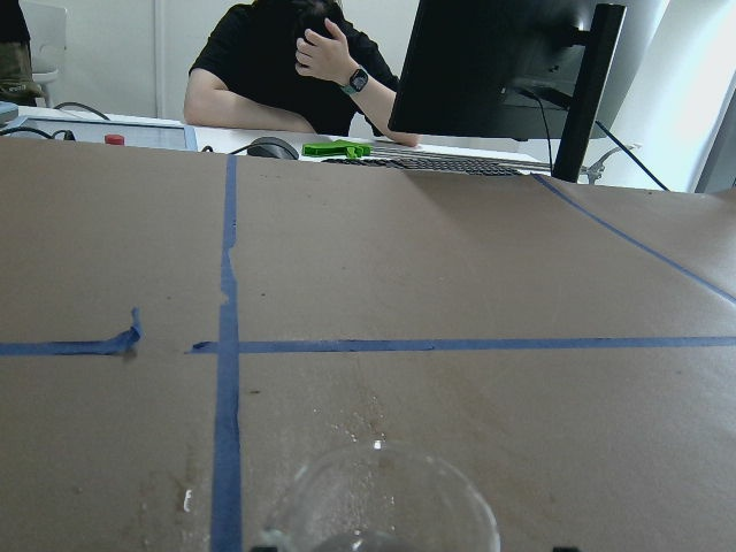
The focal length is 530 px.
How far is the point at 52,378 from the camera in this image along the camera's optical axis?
0.238 meters

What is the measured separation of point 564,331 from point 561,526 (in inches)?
6.51

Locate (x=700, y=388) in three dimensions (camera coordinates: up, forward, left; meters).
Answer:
(-0.067, 0.309, -0.193)

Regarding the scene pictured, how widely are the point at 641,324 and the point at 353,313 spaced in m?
0.206

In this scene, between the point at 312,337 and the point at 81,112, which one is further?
the point at 81,112

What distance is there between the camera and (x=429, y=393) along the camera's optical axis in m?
0.268

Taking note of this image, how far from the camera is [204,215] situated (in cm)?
44.5

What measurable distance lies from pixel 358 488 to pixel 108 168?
1.452ft

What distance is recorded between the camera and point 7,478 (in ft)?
0.616

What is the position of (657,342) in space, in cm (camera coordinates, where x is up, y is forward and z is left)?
(-4.5, 35.4, -19.2)

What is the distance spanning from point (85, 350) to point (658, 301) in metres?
0.396

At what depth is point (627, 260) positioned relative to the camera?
1.622 feet

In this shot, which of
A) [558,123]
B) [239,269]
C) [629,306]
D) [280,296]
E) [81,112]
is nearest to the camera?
[280,296]

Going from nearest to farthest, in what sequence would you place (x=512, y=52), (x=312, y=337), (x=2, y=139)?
(x=312, y=337) → (x=2, y=139) → (x=512, y=52)

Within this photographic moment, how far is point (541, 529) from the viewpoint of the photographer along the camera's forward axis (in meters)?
0.202

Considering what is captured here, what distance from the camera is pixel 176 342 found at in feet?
0.910

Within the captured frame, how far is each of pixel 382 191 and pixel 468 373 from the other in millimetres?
328

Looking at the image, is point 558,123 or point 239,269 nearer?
point 239,269

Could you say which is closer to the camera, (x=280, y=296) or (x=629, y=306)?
(x=280, y=296)

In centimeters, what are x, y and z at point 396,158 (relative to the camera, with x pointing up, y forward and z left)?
(25.9, 118.5, -6.0)

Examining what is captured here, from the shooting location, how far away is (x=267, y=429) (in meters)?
0.229

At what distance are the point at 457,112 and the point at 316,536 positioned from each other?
2.209 ft

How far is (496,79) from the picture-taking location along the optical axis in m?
0.762
